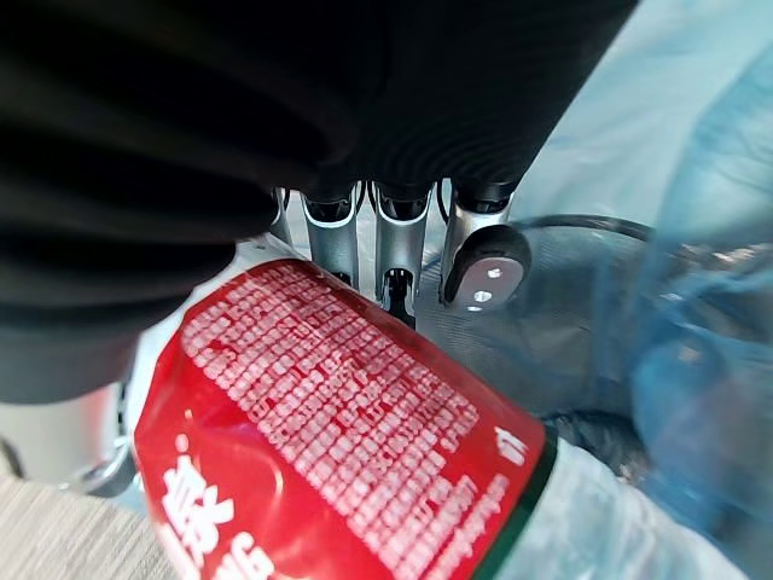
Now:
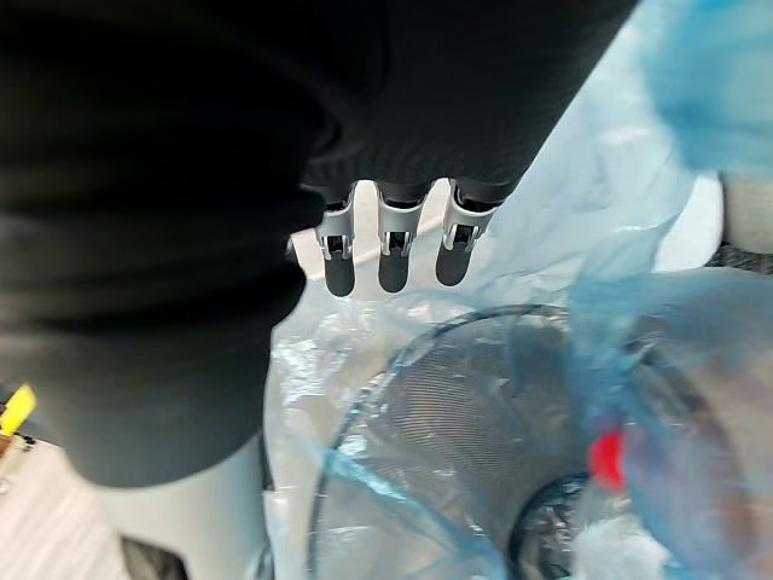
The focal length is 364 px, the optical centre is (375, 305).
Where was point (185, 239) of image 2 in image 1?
on the gripper
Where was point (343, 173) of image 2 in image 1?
on the gripper
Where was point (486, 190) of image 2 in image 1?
on the gripper
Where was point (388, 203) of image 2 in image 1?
on the gripper
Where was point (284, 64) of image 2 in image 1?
on the gripper
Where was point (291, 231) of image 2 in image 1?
on the gripper
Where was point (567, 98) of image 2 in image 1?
on the gripper
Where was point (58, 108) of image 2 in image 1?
on the gripper
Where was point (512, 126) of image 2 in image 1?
on the gripper
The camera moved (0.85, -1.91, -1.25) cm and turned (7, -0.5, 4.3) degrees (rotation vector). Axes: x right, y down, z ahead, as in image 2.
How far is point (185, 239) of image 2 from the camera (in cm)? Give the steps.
In image 1: it moves with the camera, so can't triangulate
Depth ~ 4.7 cm
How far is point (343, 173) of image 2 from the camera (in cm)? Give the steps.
In image 1: it moves with the camera, so can't triangulate
Depth ~ 7.5 cm
